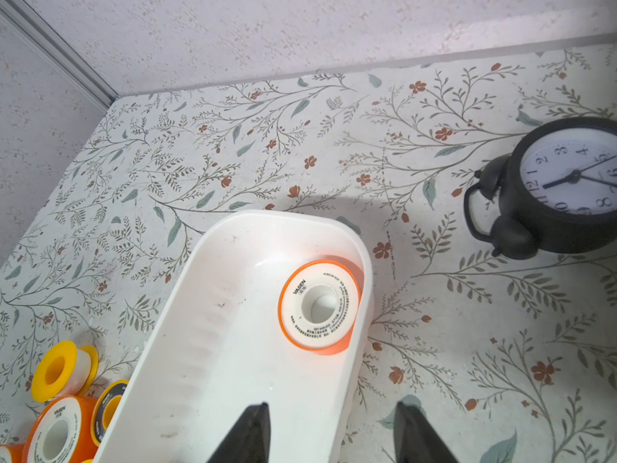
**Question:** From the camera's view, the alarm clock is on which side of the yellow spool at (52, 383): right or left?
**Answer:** Right.

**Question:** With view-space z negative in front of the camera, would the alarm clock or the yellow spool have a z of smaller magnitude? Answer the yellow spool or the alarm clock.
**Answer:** The alarm clock.

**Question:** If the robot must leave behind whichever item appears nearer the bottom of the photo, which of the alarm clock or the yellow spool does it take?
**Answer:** The alarm clock.

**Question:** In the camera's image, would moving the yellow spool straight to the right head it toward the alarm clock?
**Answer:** Yes.

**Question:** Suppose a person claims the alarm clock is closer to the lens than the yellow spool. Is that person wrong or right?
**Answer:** Right.

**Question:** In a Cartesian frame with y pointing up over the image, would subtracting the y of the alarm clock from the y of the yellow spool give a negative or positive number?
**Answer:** Negative.

